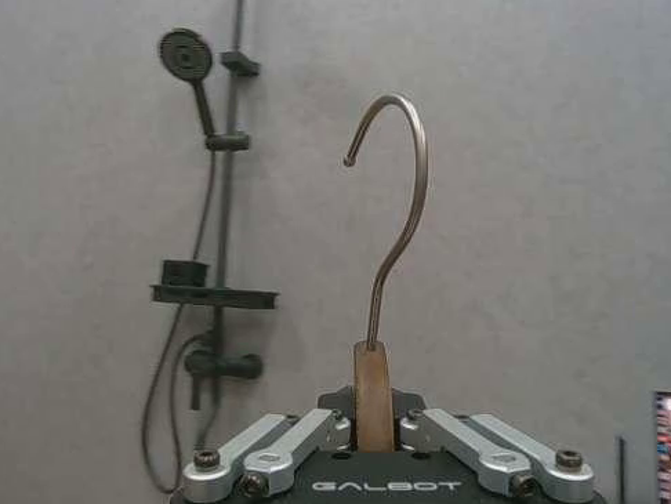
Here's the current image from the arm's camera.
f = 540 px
Operator: which of the surface at <25, 428> and the surface at <619, 191> does the camera see from farther away
Robot: The surface at <25, 428> is further away.
